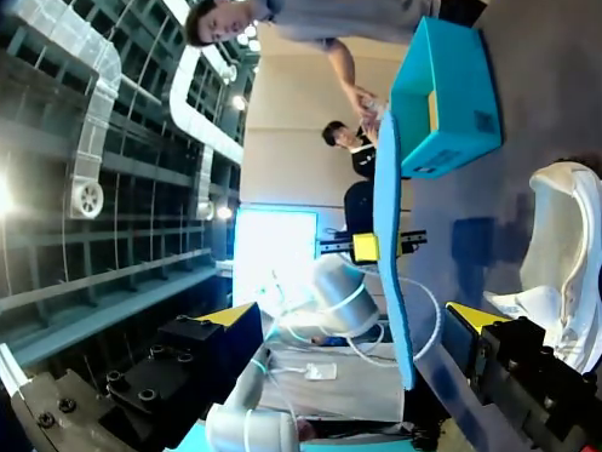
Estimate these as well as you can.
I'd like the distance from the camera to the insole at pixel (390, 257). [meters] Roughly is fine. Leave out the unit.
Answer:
0.19
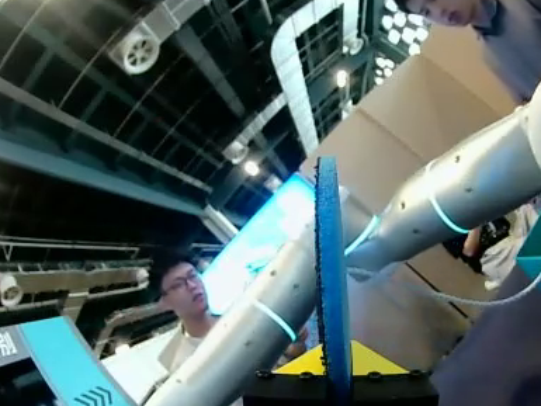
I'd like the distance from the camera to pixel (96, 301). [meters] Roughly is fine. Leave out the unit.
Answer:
6.50
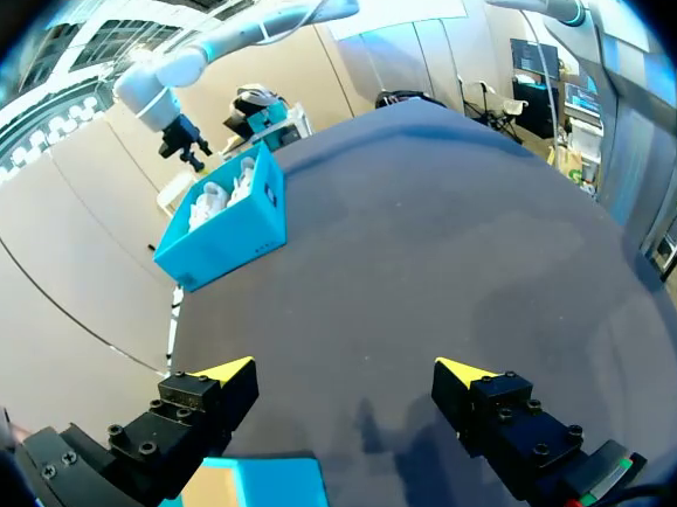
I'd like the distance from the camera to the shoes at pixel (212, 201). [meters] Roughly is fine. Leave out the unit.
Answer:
0.63
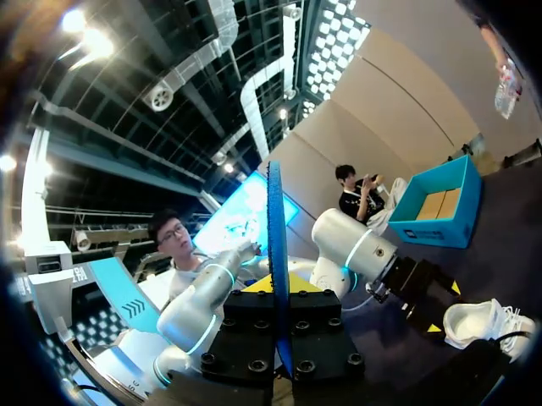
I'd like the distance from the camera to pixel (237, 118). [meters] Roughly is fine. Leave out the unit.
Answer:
6.38
